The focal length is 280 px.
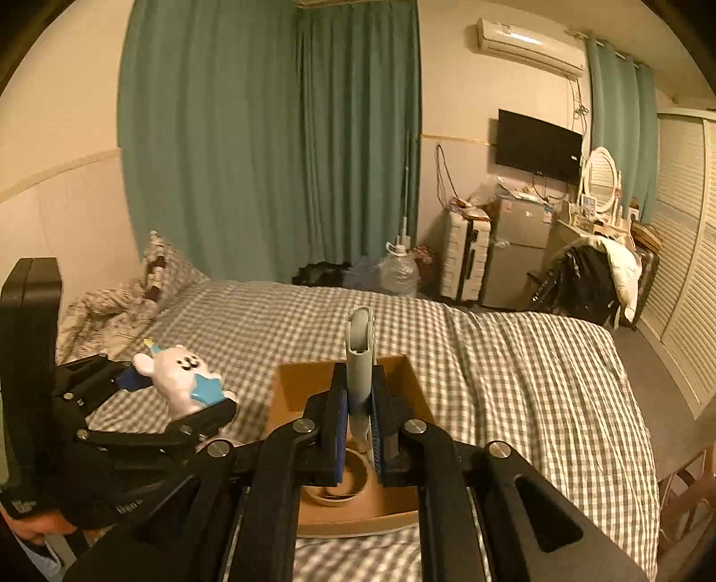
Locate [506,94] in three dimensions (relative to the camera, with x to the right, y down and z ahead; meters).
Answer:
(1.092, -1.501, 1.374)

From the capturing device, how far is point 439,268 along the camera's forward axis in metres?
1.881

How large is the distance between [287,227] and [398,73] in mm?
1490

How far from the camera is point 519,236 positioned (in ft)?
5.075

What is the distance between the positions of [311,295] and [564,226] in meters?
1.862

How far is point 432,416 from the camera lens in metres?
0.290

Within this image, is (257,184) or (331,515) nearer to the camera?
(331,515)

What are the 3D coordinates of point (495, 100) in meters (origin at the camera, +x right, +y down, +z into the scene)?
(1.002, -1.452, 1.430)

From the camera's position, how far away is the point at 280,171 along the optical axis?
1.711 m

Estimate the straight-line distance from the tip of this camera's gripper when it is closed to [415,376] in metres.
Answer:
0.234

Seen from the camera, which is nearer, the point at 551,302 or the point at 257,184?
the point at 551,302

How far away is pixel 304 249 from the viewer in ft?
7.527

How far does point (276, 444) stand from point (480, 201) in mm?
2030

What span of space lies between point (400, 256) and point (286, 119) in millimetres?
1286

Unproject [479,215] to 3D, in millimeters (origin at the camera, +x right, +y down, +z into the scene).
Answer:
(775, -538, 1570)

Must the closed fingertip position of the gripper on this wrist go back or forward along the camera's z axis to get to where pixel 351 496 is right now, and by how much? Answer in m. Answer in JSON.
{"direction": "forward", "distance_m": 0.146}

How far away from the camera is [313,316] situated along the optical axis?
1.998 feet

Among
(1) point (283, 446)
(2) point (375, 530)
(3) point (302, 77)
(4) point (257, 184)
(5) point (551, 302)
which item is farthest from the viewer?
(3) point (302, 77)

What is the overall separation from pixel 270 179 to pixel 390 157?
3.074 feet

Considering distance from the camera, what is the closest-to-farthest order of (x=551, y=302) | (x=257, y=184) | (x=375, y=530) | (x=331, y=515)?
(x=375, y=530)
(x=331, y=515)
(x=551, y=302)
(x=257, y=184)

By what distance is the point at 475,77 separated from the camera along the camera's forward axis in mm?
1382

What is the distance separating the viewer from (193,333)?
0.559 meters

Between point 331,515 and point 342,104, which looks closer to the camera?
point 331,515

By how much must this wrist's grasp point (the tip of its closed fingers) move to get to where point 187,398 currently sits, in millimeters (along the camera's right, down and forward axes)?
(-104, 23, 8)

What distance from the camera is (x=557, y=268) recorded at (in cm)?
102.0

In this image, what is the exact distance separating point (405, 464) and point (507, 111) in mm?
2192

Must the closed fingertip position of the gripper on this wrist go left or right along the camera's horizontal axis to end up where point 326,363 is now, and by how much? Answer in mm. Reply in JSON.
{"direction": "left", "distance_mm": 42}
